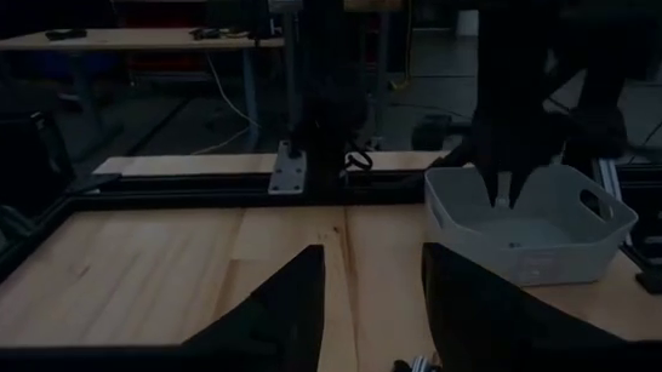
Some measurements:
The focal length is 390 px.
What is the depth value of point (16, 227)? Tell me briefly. Measured from the camera, point (16, 227) is 48.7 cm away.
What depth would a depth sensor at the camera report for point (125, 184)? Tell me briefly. The image puts point (125, 184) at a depth of 59.9 cm.
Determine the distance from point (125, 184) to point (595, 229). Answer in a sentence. Taking depth into account, point (125, 184) and point (595, 229) are 63.6 cm apart.
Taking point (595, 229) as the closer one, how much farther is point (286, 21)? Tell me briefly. The extra depth of point (286, 21) over point (595, 229) is 187.4 cm.
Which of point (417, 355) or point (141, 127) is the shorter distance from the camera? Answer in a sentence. Comparing point (417, 355) and point (141, 127), the smaller distance from the camera belongs to point (417, 355).
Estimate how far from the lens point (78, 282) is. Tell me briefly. The camera's distance to point (78, 282) comes out to 43.3 cm.
